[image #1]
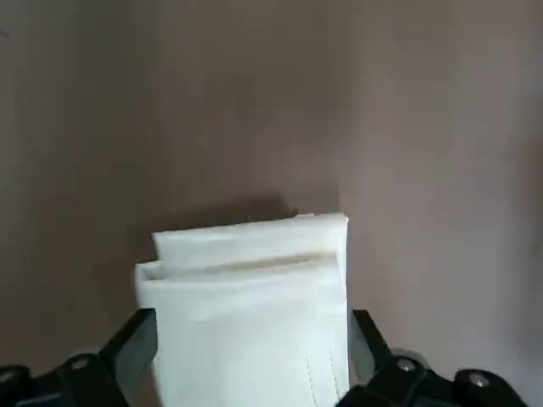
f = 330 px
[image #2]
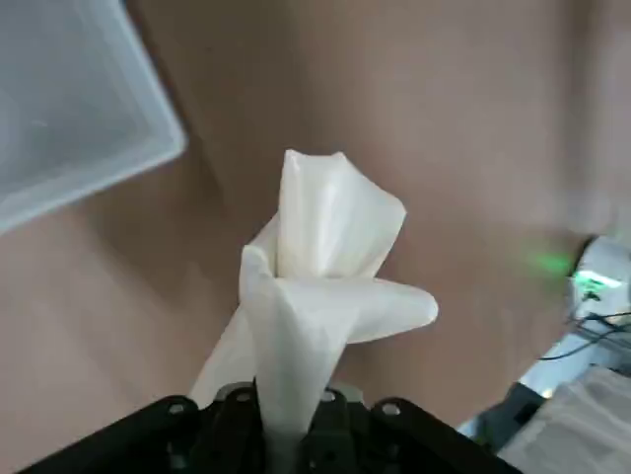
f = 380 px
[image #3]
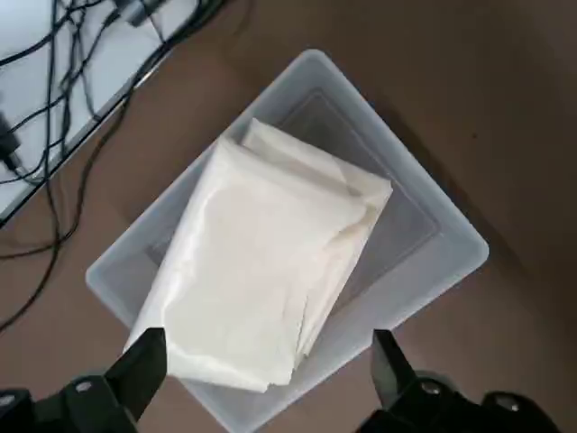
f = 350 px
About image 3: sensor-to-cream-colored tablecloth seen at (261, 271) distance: 32.8cm
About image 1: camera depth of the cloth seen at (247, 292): 28.0cm
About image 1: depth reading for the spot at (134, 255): 28.9cm
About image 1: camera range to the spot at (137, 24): 26.9cm
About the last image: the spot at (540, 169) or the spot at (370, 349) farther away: the spot at (370, 349)
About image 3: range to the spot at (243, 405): 40.7cm
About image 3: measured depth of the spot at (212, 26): 39.3cm
